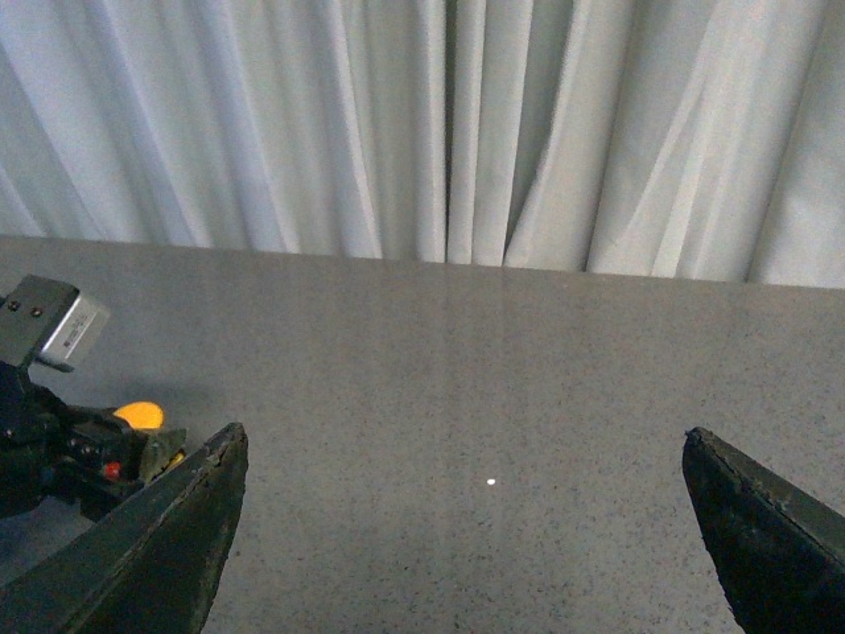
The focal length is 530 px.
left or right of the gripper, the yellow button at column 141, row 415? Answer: Left.
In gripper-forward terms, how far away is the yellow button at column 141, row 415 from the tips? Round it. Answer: About 19 cm.
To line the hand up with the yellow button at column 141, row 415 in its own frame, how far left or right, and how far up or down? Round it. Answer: Left 20 cm; down 16 cm.
